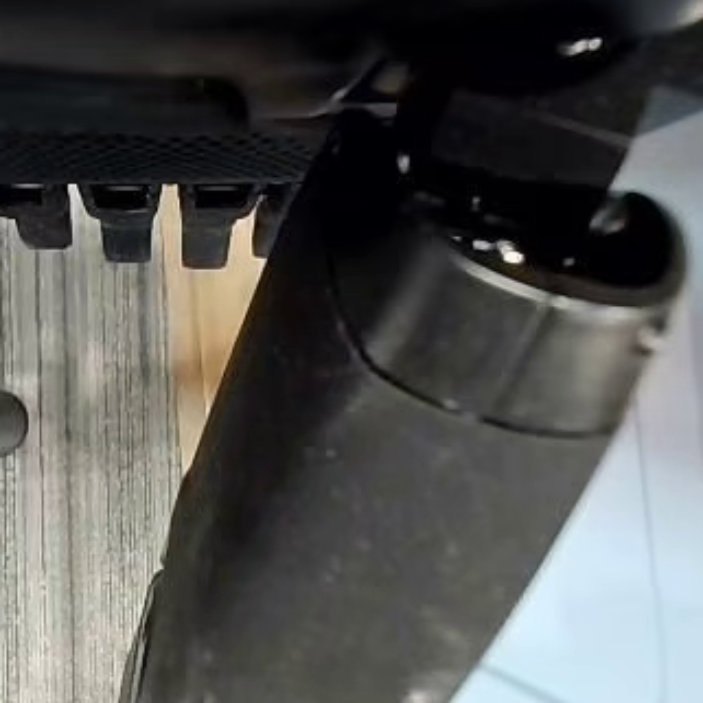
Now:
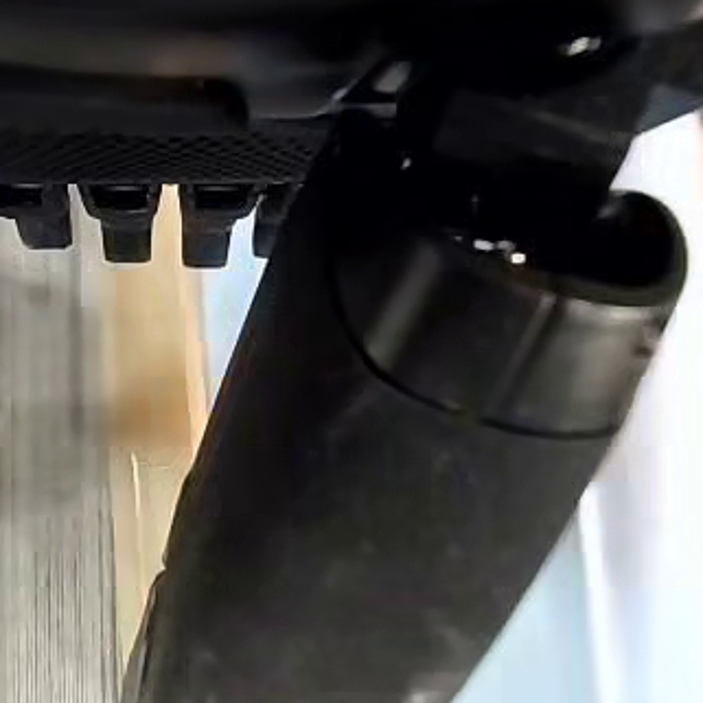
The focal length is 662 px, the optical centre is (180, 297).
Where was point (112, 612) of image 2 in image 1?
hidden
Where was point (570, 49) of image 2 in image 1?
on the gripper
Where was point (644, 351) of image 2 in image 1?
on the gripper
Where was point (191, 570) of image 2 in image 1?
on the gripper
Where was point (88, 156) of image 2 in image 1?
on the gripper
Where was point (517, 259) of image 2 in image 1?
on the gripper
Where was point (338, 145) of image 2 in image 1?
on the gripper
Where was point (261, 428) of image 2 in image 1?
on the gripper
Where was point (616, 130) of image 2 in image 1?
on the gripper
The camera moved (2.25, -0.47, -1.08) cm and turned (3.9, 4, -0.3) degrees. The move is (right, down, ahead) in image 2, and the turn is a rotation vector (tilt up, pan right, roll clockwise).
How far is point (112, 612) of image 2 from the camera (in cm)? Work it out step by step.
Same point in image 1: hidden, so can't triangulate
Depth: about 60.4 cm
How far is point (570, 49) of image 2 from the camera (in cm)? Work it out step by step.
Same point in image 1: it moves with the camera, so can't triangulate
Depth: about 5.9 cm
